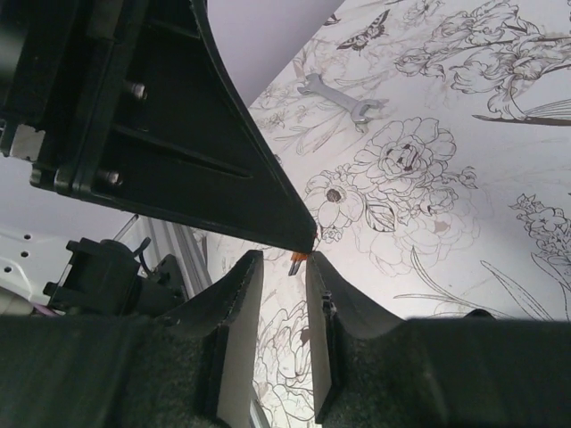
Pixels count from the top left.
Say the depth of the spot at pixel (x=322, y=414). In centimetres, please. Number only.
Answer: 8.1
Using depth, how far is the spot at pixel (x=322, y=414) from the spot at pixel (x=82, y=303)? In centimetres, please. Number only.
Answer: 36.0
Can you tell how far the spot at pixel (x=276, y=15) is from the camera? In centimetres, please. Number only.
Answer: 62.1
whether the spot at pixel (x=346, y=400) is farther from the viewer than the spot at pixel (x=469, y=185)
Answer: no
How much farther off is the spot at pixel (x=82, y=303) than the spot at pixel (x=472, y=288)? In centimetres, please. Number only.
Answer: 10.5
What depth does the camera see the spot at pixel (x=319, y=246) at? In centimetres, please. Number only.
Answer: 36.9
